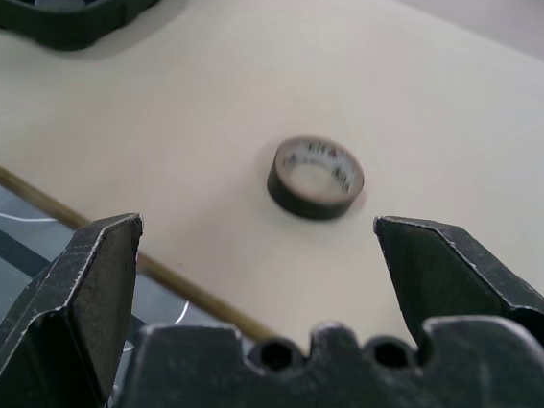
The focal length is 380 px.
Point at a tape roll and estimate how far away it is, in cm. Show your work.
Pixel: (317, 178)
Edge pixels: (273, 164), (359, 193)
Apparent size = √((359 − 273)² + (193 − 164)²) = 91 px
True size ≈ 5.1 cm
Depth = focal length × true size / apparent size = 380 × 5.1 / 91 = 21.3 cm
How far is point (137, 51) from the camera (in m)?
0.28
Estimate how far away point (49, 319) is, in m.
0.06
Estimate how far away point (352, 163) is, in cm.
22.7
